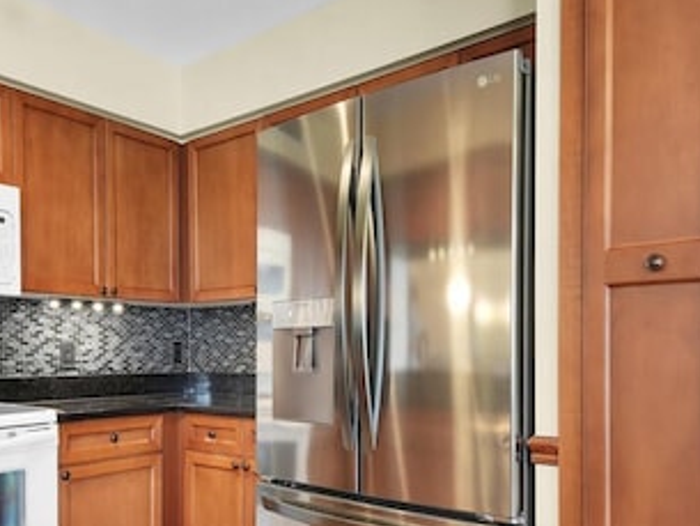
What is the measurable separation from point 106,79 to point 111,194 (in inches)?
20.1

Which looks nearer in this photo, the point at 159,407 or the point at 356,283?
the point at 356,283

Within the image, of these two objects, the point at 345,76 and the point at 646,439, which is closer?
the point at 646,439

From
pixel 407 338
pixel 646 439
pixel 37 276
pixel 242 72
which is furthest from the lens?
pixel 242 72

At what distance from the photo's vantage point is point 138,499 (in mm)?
2642

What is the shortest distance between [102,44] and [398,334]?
2.10 meters

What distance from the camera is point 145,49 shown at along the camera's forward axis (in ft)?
10.7

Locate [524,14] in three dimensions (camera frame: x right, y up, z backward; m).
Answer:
(0.54, 0.77, -2.36)

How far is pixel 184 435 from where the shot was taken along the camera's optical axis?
281cm

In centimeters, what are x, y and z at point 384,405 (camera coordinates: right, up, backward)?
(9, -40, -185)

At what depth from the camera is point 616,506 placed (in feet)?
5.03

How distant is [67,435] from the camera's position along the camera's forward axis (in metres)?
2.40

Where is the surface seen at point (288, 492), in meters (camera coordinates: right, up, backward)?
(-0.20, -0.74, -2.05)

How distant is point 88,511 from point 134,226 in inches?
52.1

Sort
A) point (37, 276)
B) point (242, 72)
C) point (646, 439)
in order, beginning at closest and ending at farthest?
point (646, 439)
point (37, 276)
point (242, 72)

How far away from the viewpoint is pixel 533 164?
5.96ft

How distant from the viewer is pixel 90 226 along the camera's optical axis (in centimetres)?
291

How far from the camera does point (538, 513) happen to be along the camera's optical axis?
163 cm

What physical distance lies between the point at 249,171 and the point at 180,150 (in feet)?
1.64

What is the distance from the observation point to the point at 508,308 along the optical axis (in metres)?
1.70

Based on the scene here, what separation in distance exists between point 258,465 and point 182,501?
87 cm

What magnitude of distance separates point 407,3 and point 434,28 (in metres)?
0.18

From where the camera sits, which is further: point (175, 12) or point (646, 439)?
point (175, 12)
